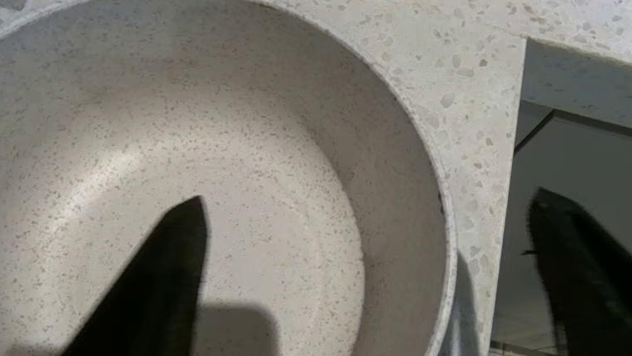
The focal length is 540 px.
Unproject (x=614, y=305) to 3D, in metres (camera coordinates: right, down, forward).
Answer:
(0.048, 0.020, 0.084)

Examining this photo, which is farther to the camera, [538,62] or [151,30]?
[538,62]

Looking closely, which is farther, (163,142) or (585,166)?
(585,166)

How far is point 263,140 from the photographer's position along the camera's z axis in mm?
172

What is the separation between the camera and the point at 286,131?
0.167 meters

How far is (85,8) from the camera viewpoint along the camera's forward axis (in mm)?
123

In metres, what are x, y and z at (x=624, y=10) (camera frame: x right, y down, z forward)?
(0.114, -0.061, 0.203)

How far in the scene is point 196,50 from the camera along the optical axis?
0.143 m

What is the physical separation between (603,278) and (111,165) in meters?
0.135

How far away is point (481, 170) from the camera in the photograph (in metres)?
0.176

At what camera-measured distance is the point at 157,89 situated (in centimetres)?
15.7

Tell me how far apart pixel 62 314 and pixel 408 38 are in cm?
14.0

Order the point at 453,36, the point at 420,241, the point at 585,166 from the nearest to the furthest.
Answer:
the point at 420,241 → the point at 453,36 → the point at 585,166

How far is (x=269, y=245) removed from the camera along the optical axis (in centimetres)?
16.1

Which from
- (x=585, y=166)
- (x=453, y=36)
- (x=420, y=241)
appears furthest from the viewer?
(x=585, y=166)

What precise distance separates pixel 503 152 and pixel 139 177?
11.6 centimetres

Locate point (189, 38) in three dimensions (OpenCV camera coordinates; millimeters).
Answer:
(-31, -34, 139)

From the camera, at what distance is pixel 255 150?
172 mm

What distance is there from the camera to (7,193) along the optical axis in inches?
5.59

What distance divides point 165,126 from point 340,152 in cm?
5.5

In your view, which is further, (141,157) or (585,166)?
(585,166)

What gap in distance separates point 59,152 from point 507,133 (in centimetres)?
13.8

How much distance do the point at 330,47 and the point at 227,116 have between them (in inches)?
2.10
